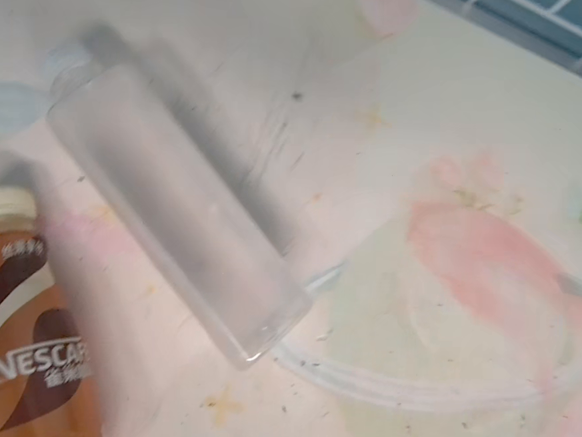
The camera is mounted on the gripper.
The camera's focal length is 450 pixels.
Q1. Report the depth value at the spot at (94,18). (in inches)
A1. 12.5 in

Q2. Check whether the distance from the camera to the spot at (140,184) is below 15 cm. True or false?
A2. False

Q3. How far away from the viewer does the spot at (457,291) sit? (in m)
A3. 0.330 m

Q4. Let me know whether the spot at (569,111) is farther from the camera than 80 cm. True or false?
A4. False

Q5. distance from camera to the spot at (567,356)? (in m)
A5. 0.337 m

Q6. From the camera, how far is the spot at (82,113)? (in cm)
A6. 30.4 cm

